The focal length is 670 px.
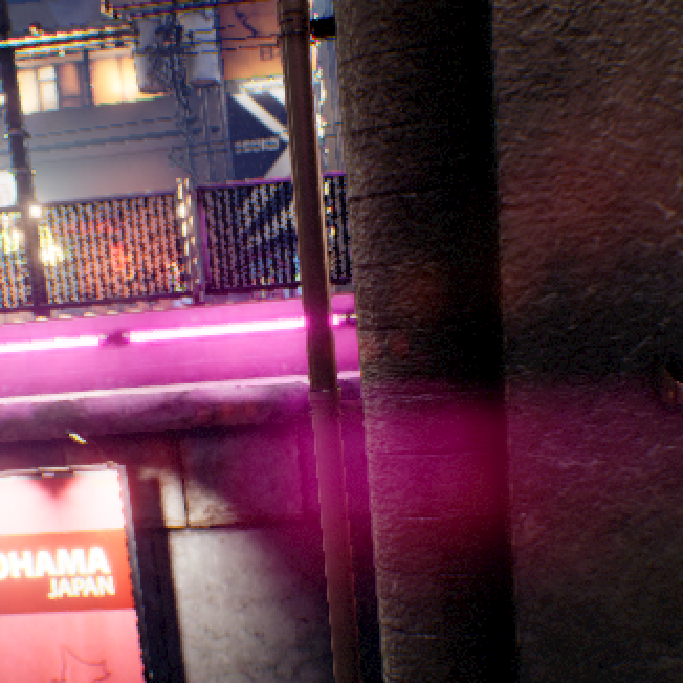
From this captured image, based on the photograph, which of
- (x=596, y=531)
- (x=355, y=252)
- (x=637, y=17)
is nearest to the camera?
(x=637, y=17)

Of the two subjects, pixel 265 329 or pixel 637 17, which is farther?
pixel 265 329

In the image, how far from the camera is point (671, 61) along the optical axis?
12.0 ft

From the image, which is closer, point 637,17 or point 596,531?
point 637,17

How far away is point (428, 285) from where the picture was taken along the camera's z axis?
414 centimetres

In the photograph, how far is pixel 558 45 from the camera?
144 inches

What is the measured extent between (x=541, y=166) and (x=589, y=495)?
5.99 ft

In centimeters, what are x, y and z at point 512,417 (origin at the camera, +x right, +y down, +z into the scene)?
(94, 44, 382)

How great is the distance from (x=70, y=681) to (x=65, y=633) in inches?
19.9

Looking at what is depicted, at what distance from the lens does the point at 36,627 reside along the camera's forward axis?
6.07 metres

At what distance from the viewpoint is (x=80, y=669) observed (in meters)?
6.11

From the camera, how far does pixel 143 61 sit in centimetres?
1612

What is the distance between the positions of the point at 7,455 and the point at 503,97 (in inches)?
225

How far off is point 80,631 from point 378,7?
5.80 metres

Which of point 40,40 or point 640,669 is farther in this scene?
point 40,40

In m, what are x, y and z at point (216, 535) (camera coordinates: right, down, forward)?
(-1.29, 2.00, 6.68)

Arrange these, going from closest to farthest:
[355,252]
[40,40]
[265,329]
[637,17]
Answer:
1. [637,17]
2. [355,252]
3. [265,329]
4. [40,40]

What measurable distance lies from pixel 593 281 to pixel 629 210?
403mm

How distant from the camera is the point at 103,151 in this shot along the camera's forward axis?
19631 mm

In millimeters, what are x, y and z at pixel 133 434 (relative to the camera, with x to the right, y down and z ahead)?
(-2112, 955, 6551)

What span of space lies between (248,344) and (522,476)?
3.66 metres

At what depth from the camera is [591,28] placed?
11.9ft

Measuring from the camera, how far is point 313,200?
180 inches
